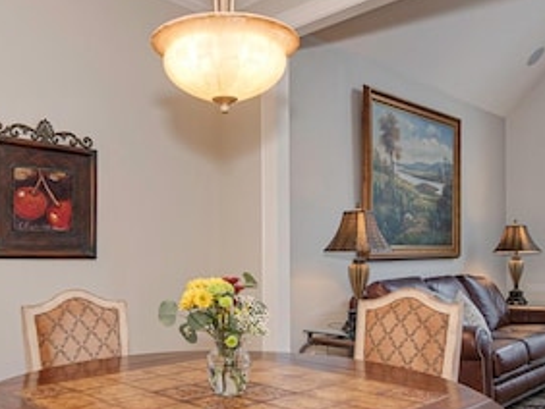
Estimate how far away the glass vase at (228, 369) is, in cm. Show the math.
Edge pixels: (228, 349), (228, 396)
Real size ≈ 13.7 cm
Size in the image = 396 − 349 = 47 px
Focal length ≈ 570 px
Depth = focal length × real size / size in the image = 570 × 13.7 / 47 = 166.1 cm
